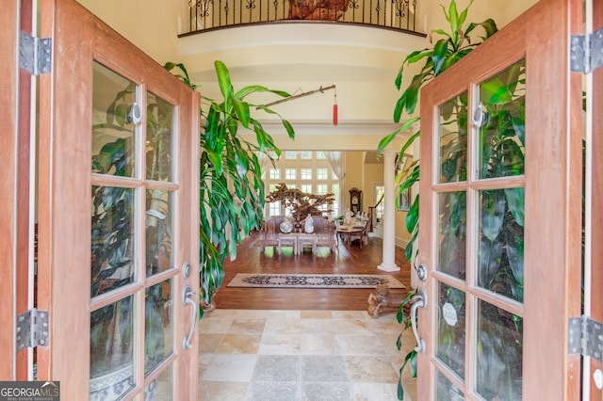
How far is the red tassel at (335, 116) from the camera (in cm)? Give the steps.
Endpoints: (335, 103), (335, 125)
Real size ~ 26.9 cm
Apparent size = 125 - 103 = 22 px
Focal length ~ 260 px
Distance = focal length * real size / apparent size = 260 * 26.9 / 22 = 317.9 cm
